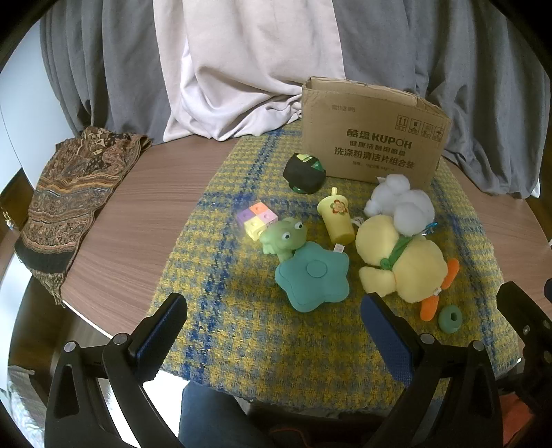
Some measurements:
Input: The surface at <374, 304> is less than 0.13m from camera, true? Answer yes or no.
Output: yes
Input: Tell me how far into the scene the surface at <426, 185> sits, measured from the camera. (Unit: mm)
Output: Maybe 299mm.
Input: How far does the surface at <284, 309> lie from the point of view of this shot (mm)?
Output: Maybe 211mm.
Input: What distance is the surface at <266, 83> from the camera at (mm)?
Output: Estimated at 432mm.
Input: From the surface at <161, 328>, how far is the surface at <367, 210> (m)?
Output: The distance is about 0.269m.
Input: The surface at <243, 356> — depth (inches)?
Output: The camera is 7.2in from the surface at <243, 356>.
